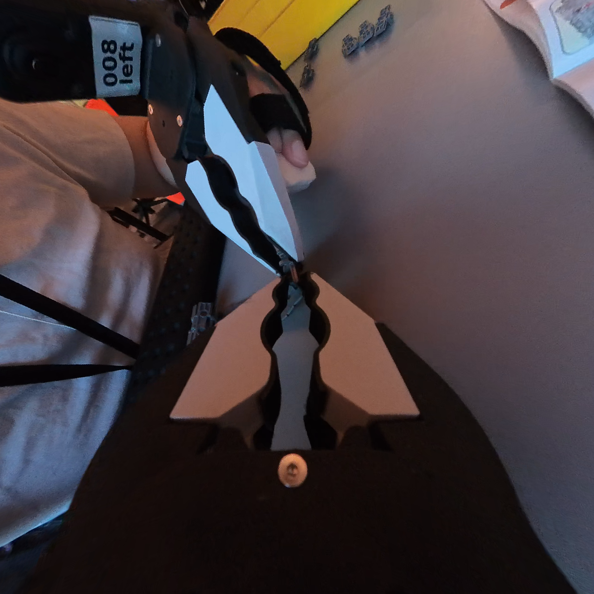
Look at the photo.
Please tell me the depth of the small grey track link seen at <285, 262> as seen from the camera. [metres] Answer in a sentence.
The z-distance from the camera to the small grey track link seen at <285, 262> is 0.142m.

Tell which is farther away: the yellow box seen at <282, 29> or the point at <551, 170>. Answer in a sentence.
Comparing the yellow box seen at <282, 29> with the point at <551, 170>, the object at greater depth is the yellow box seen at <282, 29>.

camera to the point at <338, 519> distance pls
[metres] Answer in a sentence.
The point at <338, 519> is at a depth of 0.044m.

Depth ordering question: the point at <481, 497> in front of the point at <222, 235> relative to the camera?
Yes.

